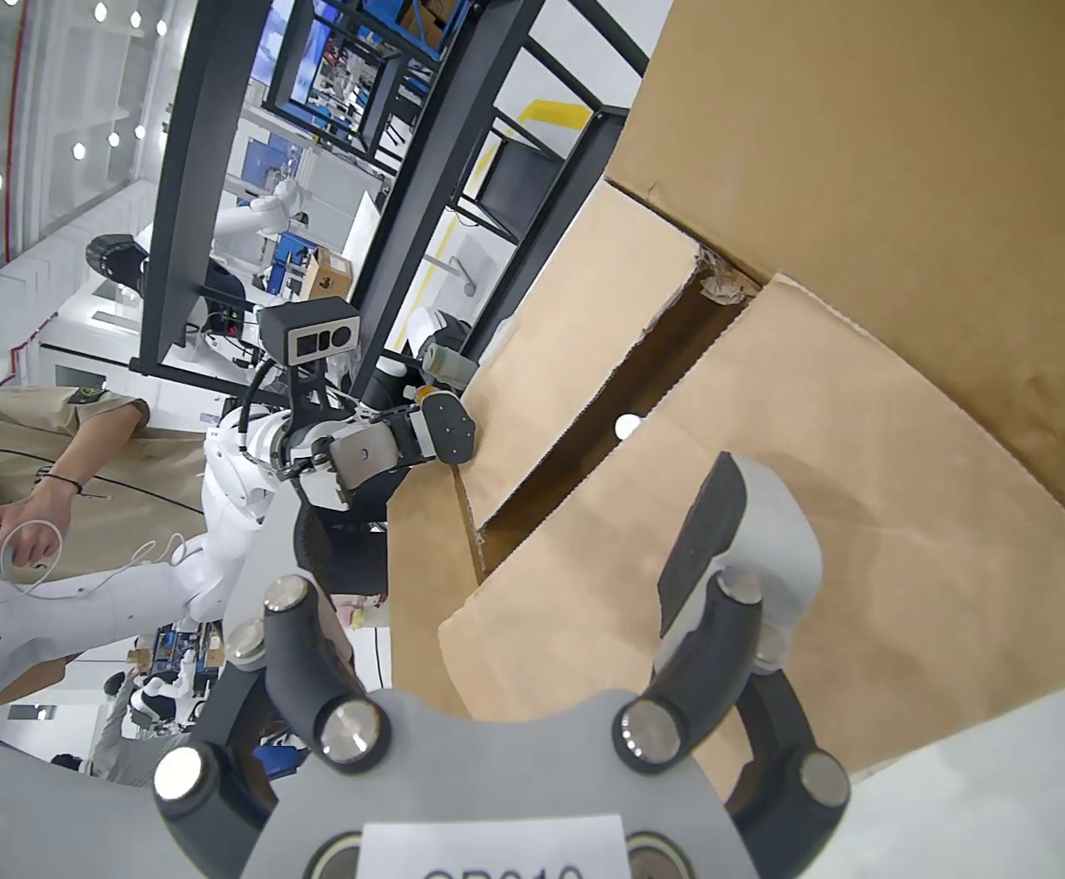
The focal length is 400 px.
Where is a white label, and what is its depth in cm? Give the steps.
Position in the image: (549, 846)
Opposite edges: (360, 846), (625, 846)
Size in pixels = 625 - 360 = 265 px
Real size ≈ 3.2 cm
Depth = focal length · real size / size in pixels = 400 · 3.2 / 265 = 4.8 cm
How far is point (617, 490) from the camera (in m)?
0.173
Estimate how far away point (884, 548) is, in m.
0.105
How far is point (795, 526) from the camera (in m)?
0.080
